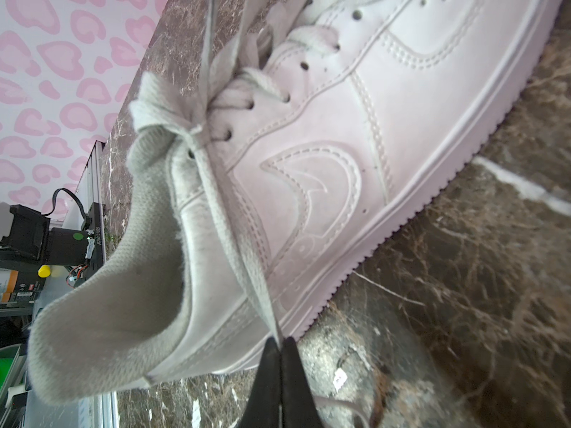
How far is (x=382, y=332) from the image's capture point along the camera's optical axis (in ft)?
0.41

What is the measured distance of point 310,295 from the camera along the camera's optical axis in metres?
0.12

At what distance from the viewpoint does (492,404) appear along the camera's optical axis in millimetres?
96

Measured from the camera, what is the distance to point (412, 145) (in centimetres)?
9.5

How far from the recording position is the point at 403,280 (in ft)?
0.41

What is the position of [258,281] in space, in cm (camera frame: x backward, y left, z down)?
(-8.3, 0.9, 2.2)

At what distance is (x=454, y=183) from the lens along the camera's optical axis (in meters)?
0.12

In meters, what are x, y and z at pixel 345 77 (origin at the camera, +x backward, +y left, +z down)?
(-0.091, -0.023, -0.048)

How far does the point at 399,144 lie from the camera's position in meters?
0.09

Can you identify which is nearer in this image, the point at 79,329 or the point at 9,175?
the point at 79,329

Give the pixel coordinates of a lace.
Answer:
(233, 241)

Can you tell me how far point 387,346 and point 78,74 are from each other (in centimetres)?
75.5

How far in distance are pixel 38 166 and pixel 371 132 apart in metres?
0.85

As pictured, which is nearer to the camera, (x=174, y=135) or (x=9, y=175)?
(x=174, y=135)

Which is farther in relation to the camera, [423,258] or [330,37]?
[423,258]

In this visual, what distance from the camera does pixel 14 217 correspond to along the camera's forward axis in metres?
0.35

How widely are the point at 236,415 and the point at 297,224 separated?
164 millimetres

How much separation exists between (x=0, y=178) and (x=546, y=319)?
0.96m
